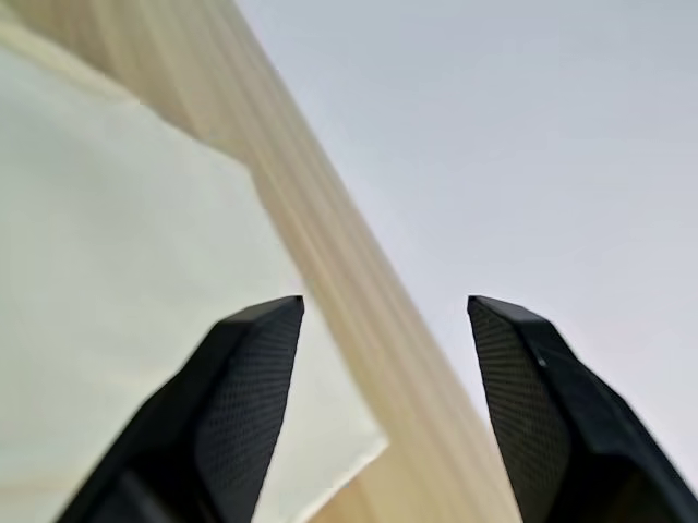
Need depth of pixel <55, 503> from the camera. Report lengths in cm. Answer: approx. 12.5 centimetres
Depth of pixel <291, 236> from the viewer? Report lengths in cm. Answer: approx. 38.1 centimetres
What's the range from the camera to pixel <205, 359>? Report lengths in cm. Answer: approx. 6.2 centimetres
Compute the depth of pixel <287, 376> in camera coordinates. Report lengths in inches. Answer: approx. 3.6 inches
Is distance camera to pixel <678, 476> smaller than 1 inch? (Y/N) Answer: N
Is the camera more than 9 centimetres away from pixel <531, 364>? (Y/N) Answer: N
